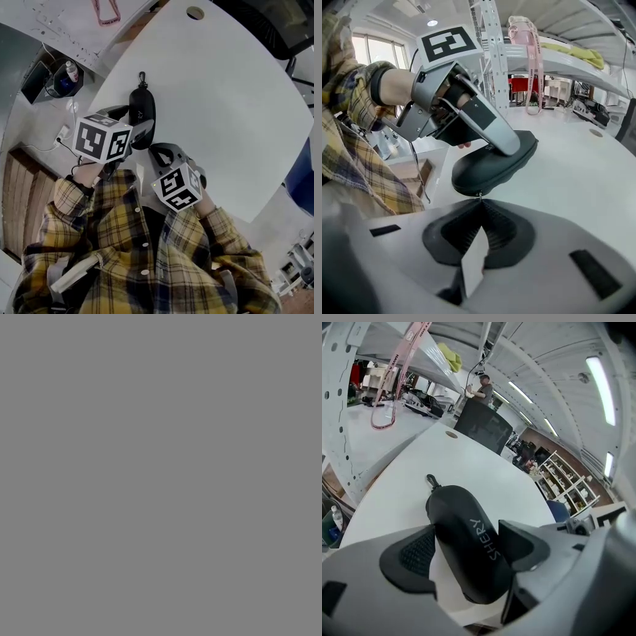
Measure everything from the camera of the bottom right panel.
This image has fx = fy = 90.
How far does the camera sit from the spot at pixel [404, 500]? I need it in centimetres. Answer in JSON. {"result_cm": 11.2}
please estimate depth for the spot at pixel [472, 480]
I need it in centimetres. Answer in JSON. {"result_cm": 24.8}
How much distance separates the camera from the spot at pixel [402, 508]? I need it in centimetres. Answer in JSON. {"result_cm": 10.2}
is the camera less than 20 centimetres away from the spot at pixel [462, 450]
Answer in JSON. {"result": false}
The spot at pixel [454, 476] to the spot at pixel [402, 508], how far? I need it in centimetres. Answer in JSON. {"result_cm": 13.3}
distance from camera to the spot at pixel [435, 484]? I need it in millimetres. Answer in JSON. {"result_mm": 160}
